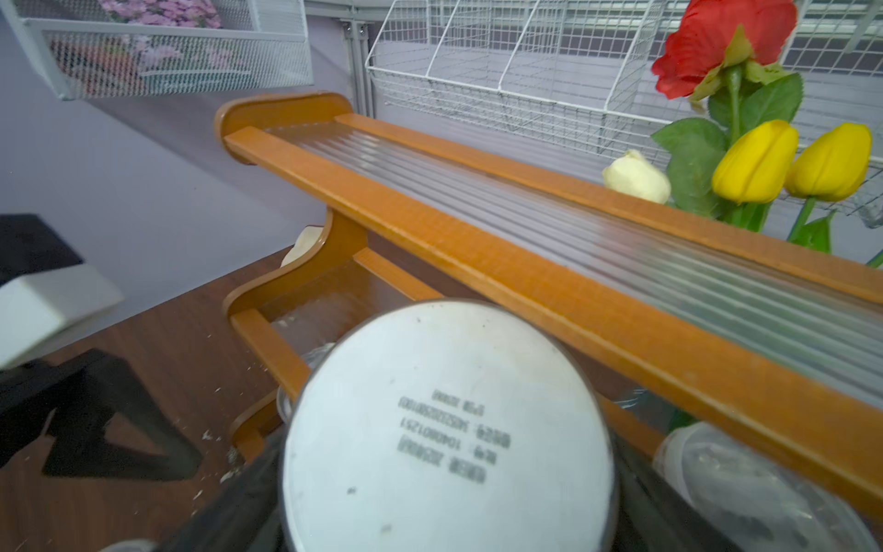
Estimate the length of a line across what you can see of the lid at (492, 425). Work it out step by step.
True size ≈ 7.1 cm
Opposite edges: (289, 425), (606, 425)
Size in the image = 606 - 289 = 317 px
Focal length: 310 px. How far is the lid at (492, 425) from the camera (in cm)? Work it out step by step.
Distance = focal length · true size / size in the image = 310 · 7.1 / 317 = 6.9 cm
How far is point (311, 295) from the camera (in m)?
0.30
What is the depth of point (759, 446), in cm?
7.0
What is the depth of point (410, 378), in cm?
7.5
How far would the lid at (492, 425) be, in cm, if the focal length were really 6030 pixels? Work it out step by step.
Distance = focal length · true size / size in the image = 6030 · 7.1 / 317 = 135.1 cm
